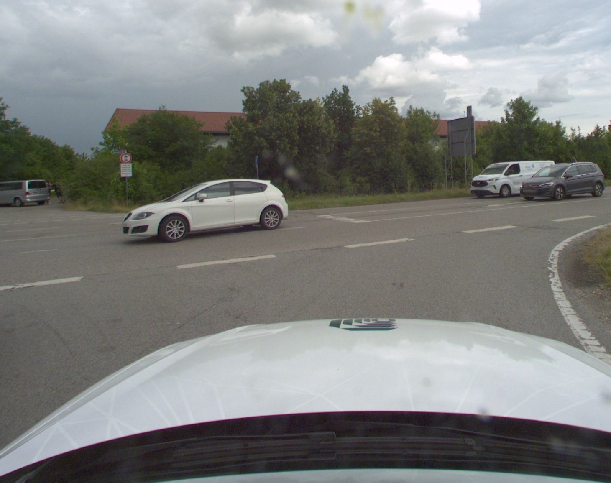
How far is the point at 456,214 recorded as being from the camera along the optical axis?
509 inches

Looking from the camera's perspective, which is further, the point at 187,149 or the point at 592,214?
the point at 187,149

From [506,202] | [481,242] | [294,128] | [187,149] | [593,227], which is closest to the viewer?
[481,242]

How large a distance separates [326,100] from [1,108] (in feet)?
91.8

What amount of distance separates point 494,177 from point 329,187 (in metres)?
13.1

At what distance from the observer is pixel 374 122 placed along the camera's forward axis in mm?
29727

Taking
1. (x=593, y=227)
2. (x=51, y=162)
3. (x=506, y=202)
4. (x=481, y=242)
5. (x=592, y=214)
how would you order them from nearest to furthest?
(x=481, y=242) < (x=593, y=227) < (x=592, y=214) < (x=506, y=202) < (x=51, y=162)

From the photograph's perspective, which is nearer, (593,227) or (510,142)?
(593,227)

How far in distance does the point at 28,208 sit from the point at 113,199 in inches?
462

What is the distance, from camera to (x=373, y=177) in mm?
28911

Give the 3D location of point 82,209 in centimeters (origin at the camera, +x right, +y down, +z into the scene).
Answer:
(-1324, -205, 2643)

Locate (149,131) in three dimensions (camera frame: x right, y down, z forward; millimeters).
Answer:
(-11274, -7966, 30488)

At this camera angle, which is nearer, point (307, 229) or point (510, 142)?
point (307, 229)

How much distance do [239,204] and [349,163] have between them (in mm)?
21761

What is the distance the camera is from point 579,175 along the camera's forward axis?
16.8 metres

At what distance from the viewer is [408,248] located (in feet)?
24.3

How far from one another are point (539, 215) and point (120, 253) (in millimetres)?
10625

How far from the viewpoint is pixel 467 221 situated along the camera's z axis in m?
10.8

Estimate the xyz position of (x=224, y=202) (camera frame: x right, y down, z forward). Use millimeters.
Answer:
(-2041, -1027, 10823)

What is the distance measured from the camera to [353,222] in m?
12.3

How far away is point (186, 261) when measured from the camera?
7.42 m

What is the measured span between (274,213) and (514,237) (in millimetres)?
6340

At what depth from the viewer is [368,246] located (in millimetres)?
7840
